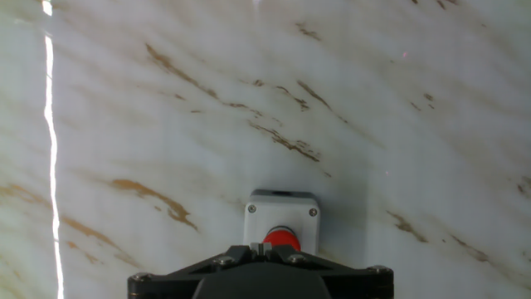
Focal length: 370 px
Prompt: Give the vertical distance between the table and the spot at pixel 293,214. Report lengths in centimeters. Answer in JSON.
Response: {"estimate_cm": 6.8}

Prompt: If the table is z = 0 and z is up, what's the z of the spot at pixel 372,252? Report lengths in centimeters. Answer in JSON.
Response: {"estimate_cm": 0.0}

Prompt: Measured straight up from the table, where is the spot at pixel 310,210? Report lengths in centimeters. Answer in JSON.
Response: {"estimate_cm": 6.5}

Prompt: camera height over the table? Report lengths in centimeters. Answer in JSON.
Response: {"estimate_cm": 40.5}

